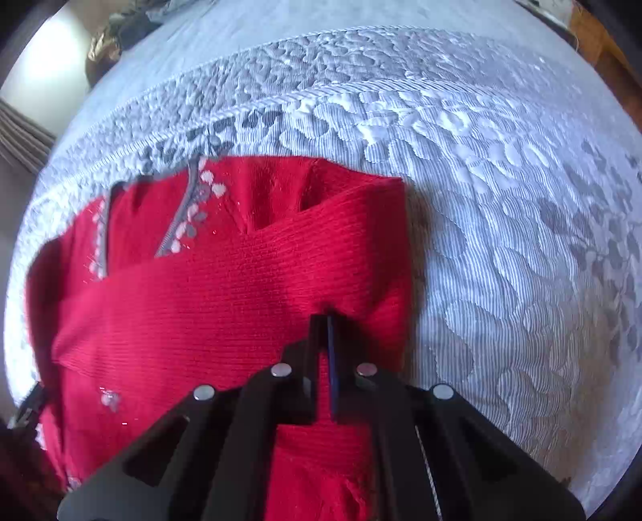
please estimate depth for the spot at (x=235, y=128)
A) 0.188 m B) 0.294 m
A
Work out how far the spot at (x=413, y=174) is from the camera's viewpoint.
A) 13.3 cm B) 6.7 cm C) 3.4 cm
A
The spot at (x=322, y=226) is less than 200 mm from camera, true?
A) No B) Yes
B
